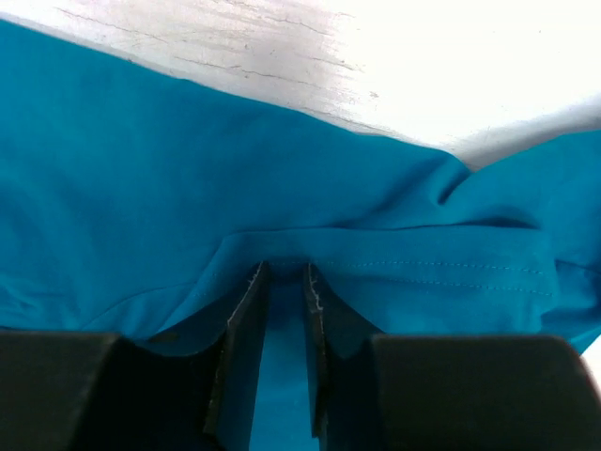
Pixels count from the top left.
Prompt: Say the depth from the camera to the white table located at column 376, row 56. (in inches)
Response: around 4.8 inches

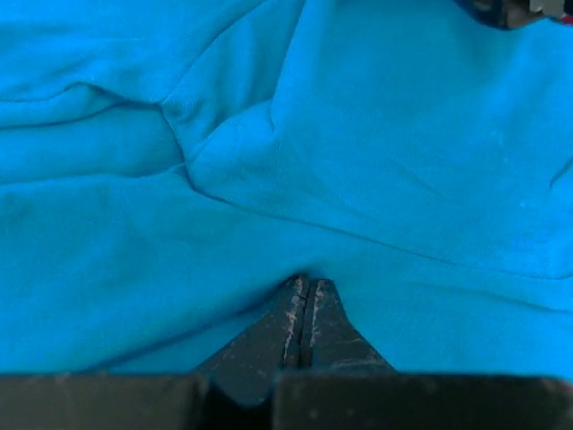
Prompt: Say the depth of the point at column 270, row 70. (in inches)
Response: around 5.6 inches

